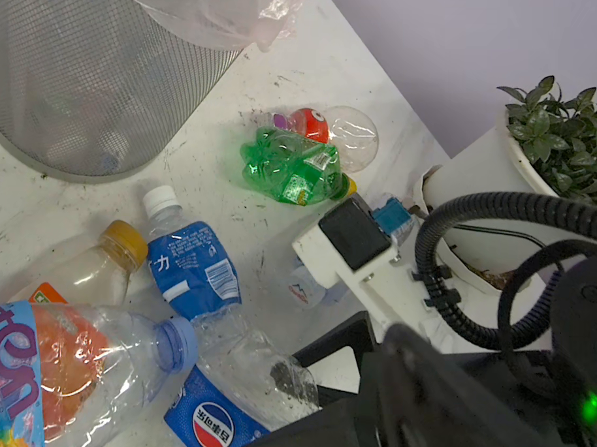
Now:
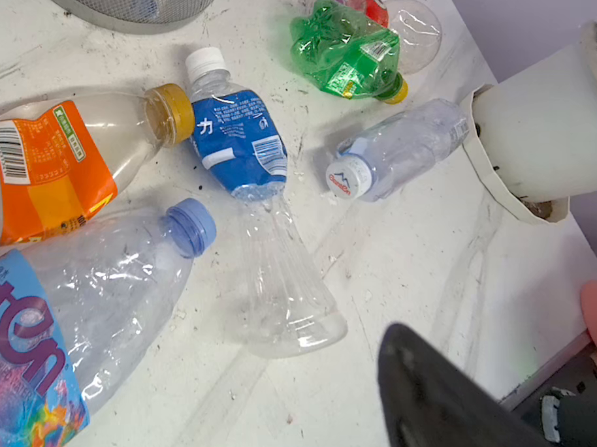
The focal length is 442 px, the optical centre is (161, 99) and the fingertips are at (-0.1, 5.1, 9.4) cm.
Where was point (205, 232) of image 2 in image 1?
[185, 348]
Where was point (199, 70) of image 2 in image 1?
[155, 208]
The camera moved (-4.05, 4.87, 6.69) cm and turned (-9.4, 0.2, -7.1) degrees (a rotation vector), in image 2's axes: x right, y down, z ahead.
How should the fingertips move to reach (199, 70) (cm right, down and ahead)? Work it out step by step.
In image 1: (155, 208)
Lens distortion: small, but non-square pixels can throw off triangulation
Depth by eye ~ 34.3 cm
Right of the camera ~ 2.9 cm
Down from the camera ~ -2.1 cm
From the fingertips = (right, down, depth) - fingertips = (2.9, -2.1, 34.3) - (-0.1, 5.1, 9.4) = (3.0, -7.2, 24.9) cm
Between the fingers? no
